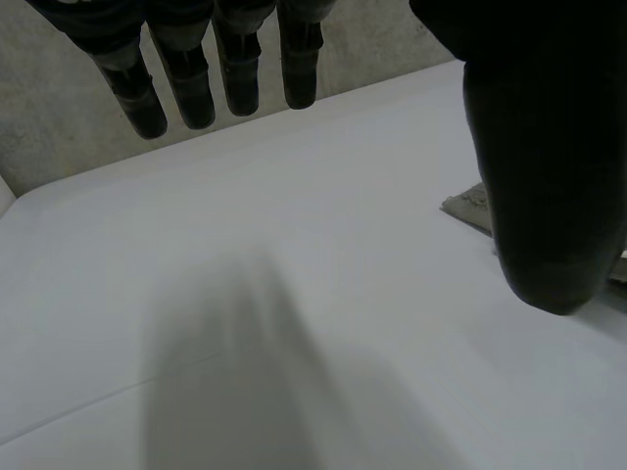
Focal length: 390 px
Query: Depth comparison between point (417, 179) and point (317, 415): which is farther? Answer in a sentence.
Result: Comparing how far point (417, 179) and point (317, 415) are from the camera, the farther is point (417, 179).
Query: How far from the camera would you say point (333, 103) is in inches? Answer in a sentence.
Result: Point (333, 103) is at a depth of 27.1 inches.
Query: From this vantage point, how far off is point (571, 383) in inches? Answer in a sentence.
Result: The distance between the lens and point (571, 383) is 6.5 inches.
